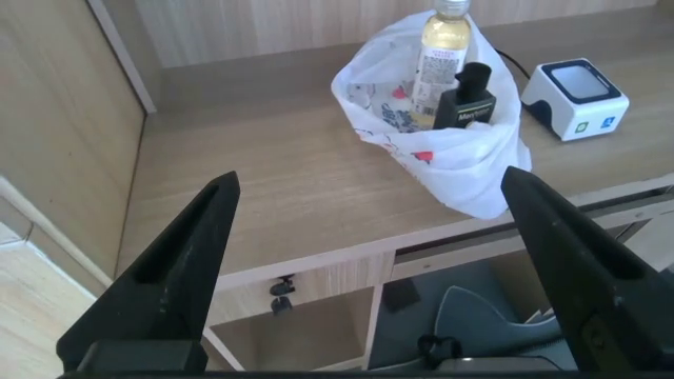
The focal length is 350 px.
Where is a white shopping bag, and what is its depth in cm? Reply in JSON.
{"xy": [457, 159], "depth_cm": 36.4}
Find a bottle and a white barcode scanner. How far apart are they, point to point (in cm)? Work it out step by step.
Bottle: pixel (467, 106), depth ≈ 39.9 cm
White barcode scanner: pixel (574, 101), depth ≈ 47.5 cm
Difference across the image ≈ 17.9 cm
Depth difference = 47.5 − 39.9 = 7.6 cm
Straight-line distance = √(difference across the image² + depth difference²) = √(17.9² + 7.6²) = 19.4 cm
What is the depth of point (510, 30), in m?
0.727
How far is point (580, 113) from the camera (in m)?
0.472
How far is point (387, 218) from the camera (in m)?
0.415
